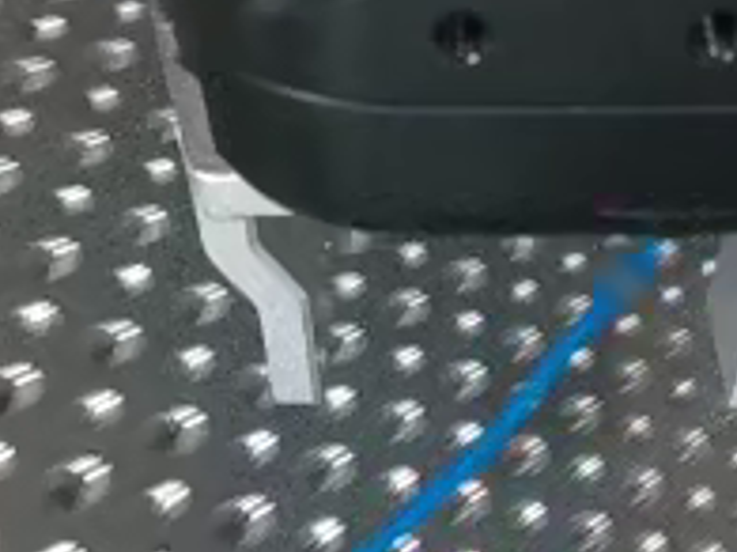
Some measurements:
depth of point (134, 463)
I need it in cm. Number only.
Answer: 19.5
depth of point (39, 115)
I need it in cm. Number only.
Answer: 23.2
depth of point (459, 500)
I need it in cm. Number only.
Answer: 21.7
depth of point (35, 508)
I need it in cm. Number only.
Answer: 18.4
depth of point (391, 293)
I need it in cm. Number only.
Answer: 24.2
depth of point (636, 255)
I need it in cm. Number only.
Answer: 28.2
